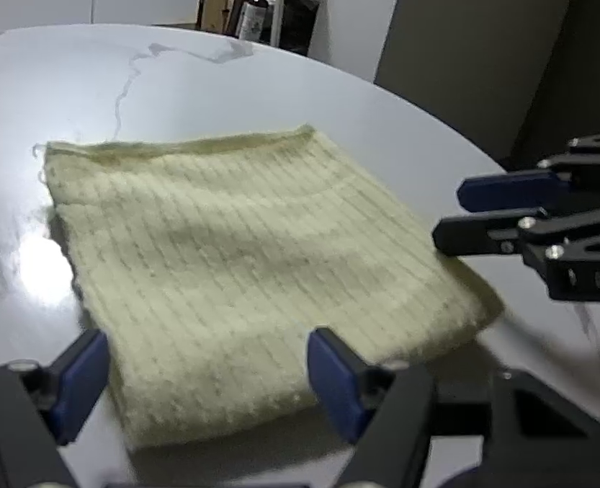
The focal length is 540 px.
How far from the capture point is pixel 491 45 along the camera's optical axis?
1.419m

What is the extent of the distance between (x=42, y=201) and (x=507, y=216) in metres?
0.220

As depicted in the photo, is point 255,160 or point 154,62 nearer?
point 255,160

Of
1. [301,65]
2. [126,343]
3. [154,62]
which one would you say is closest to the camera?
[126,343]

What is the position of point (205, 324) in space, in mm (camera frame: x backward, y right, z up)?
(-190, -34, -30)

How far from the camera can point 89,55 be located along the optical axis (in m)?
0.381

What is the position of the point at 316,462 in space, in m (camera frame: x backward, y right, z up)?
(-0.178, 0.008, -0.077)

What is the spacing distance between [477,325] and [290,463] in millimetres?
102

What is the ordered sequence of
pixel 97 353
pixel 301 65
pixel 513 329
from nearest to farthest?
pixel 97 353, pixel 513 329, pixel 301 65

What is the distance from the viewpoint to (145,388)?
158mm

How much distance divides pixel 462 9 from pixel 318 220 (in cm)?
122.5

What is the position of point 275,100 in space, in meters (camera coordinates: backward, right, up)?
(-0.387, -0.017, 0.107)

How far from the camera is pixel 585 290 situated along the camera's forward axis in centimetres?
17.4

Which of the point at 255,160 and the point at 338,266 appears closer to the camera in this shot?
the point at 338,266

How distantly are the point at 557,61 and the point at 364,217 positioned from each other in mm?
1766

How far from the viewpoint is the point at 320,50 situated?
1.323m

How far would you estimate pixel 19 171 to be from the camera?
255 mm

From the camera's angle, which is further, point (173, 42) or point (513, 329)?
point (173, 42)

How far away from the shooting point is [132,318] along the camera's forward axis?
184 mm

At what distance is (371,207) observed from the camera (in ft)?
0.896

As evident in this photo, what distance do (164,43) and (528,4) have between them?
54.94 inches

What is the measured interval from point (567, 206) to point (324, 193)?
127mm

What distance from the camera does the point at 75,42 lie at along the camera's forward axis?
39.6 centimetres
